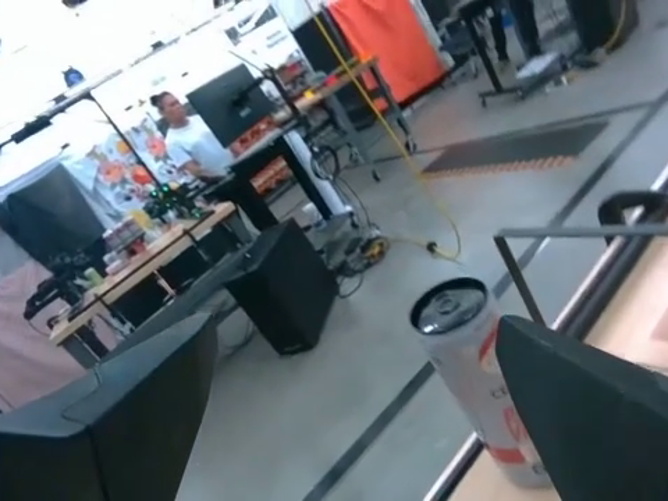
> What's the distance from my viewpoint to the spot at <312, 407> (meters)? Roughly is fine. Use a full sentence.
The distance from the camera to the spot at <312, 407> is 2.1 metres.
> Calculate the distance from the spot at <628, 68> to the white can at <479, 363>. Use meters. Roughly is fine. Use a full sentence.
The estimated distance from the white can at <479, 363> to the spot at <628, 68> is 4.0 metres.
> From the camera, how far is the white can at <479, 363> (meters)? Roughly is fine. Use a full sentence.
The estimated depth of the white can at <479, 363> from the camera is 0.3 metres.
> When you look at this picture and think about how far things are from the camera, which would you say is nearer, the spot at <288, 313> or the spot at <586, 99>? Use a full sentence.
Checking the spot at <288, 313> against the spot at <586, 99>, the one with less depth is the spot at <288, 313>.
